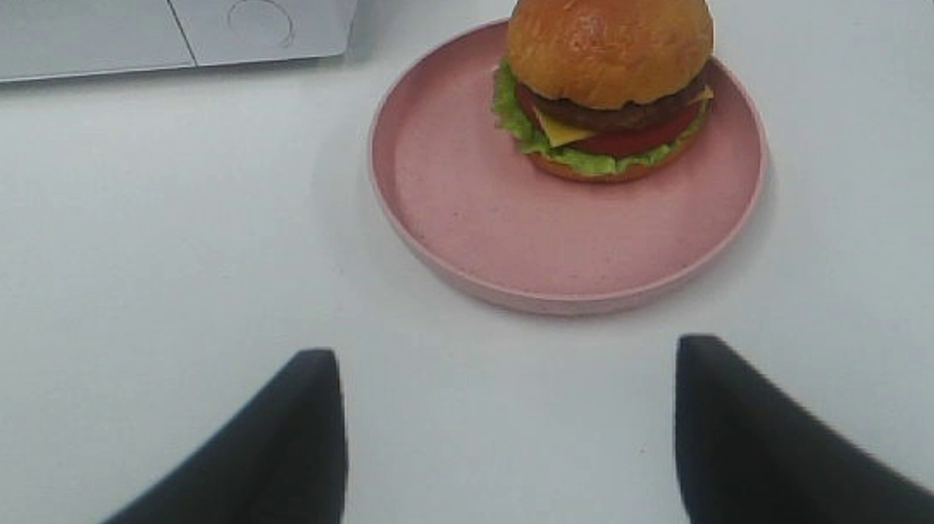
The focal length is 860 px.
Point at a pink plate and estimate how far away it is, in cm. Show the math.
Pixel: (523, 238)
Opposite edges: (371, 139), (750, 210)
Span in the image = √((750 − 371)² + (210 − 139)²) = 386 px
Actual span ≈ 19.9 cm
Depth = focal length × actual span / span in the image = 860 × 19.9 / 386 = 44.3 cm
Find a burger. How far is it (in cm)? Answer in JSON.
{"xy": [603, 95], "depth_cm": 41.7}
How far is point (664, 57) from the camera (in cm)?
40.9
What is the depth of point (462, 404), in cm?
38.9
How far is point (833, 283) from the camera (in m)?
0.42
